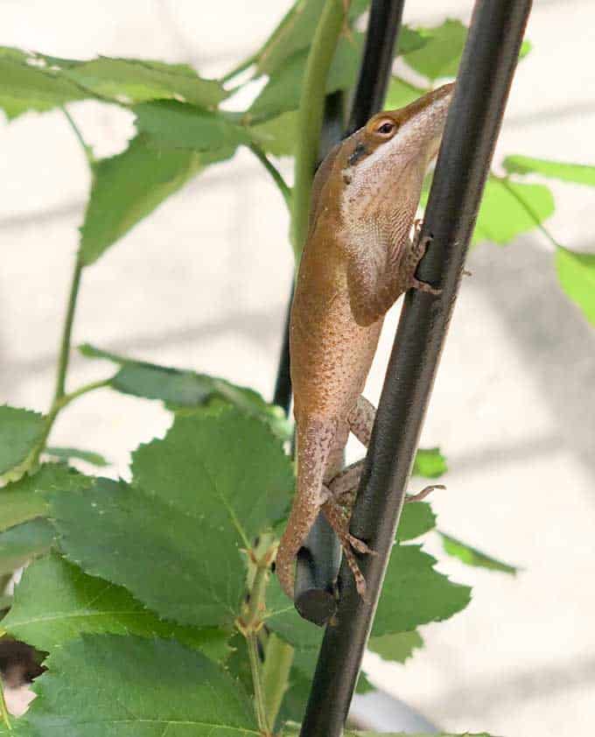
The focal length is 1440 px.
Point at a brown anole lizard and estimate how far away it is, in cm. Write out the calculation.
Pixel: (353, 305)
Edges: (290, 595), (391, 112)
Span in the image = sqrt((391 - 290)^2 + (595 - 112)^2) = 493 px
Actual span: about 7.2 cm
Depth = focal length * actual span / span in the image = 1440 * 7.2 / 493 = 21.0 cm
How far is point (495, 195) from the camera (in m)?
0.284
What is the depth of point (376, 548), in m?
0.170
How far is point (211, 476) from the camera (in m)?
0.225
